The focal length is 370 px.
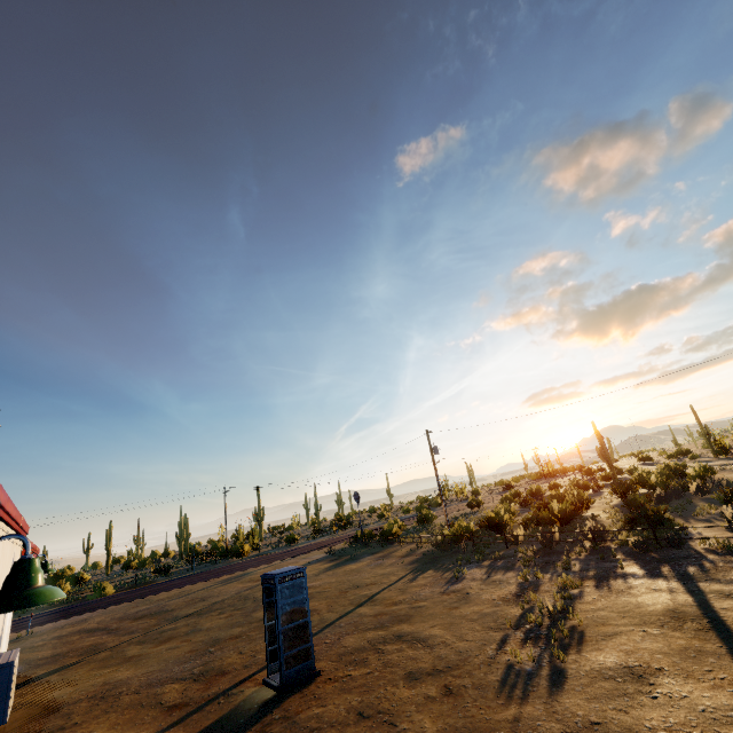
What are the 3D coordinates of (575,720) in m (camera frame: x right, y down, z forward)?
(3.68, 6.24, 6.45)

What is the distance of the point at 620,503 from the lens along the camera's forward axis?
103 feet

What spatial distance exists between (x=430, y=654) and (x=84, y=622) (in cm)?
2363

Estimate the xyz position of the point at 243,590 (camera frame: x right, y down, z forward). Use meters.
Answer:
(-7.89, 14.36, 23.50)

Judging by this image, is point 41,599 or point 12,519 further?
point 12,519

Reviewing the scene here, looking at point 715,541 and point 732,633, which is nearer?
point 732,633

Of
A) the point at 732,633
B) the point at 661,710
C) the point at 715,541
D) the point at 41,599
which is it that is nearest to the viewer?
the point at 41,599

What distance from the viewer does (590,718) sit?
6430 millimetres

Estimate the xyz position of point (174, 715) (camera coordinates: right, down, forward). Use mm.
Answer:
(-4903, 8913, 9367)

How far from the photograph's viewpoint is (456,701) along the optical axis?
775 centimetres

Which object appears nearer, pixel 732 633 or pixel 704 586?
pixel 732 633

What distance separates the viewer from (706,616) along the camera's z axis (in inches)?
368

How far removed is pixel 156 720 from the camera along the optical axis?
9234 millimetres

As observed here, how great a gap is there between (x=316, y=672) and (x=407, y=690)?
9.36ft

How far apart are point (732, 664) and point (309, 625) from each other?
9.53 m

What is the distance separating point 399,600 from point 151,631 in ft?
41.8

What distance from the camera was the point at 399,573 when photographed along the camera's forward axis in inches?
813

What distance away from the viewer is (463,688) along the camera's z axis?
8.15 metres

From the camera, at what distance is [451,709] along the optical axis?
7.50 metres

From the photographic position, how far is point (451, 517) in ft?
138

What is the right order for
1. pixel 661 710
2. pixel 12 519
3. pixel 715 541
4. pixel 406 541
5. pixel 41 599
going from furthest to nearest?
1. pixel 406 541
2. pixel 715 541
3. pixel 661 710
4. pixel 12 519
5. pixel 41 599

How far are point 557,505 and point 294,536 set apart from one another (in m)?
33.8

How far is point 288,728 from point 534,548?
15878 mm
